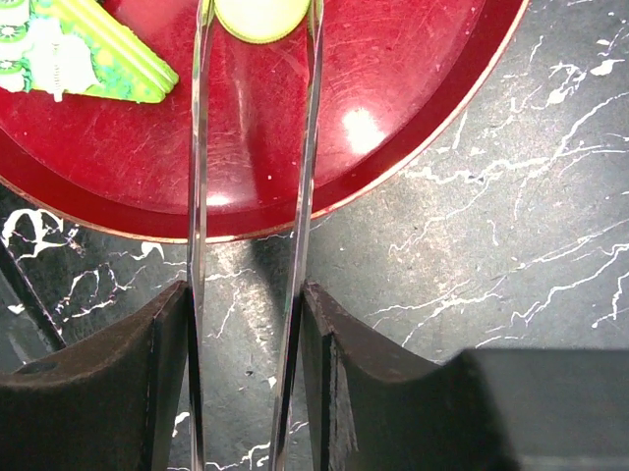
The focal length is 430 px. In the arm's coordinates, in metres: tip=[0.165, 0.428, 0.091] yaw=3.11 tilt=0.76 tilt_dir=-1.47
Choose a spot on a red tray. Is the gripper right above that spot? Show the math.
Red tray: at (86, 152)
Spot straight below the gripper: (266, 256)
Error right in the picture ≈ -0.091 m
Error up in the picture ≈ 0.054 m
Picture right, in the arm's axes = (cos(yaw), sin(yaw)) = (cos(3.11), sin(3.11)) = (-1.000, 0.032)
Picture up, in the arm's axes = (-sin(yaw), cos(yaw)) = (-0.032, -1.000)
Move = error right × picture right + error up × picture up = -0.091 × (-1.000, 0.032) + 0.054 × (-0.032, -1.000) = (0.089, -0.057) m
Target = tip + move = (0.165, 0.428) + (0.089, -0.057) = (0.254, 0.371) m
Length of the move = √(0.089² + (-0.057)²) = 0.106 m
Lined up (within 0.02 m)? 0.106 ≥ 0.02, so no
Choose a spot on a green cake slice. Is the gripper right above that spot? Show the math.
Green cake slice: at (82, 56)
Spot straight below the gripper: (266, 256)
Error right in the picture ≈ -0.069 m
Error up in the picture ≈ 0.089 m
Picture right, in the arm's axes = (cos(yaw), sin(yaw)) = (cos(3.11), sin(3.11)) = (-1.000, 0.032)
Picture up, in the arm's axes = (-sin(yaw), cos(yaw)) = (-0.032, -1.000)
Move = error right × picture right + error up × picture up = -0.069 × (-1.000, 0.032) + 0.089 × (-0.032, -1.000) = (0.066, -0.091) m
Target = tip + move = (0.165, 0.428) + (0.066, -0.091) = (0.231, 0.337) m
Length of the move = √(0.066² + (-0.091)²) = 0.112 m
Lined up (within 0.02 m)? 0.112 ≥ 0.02, so no
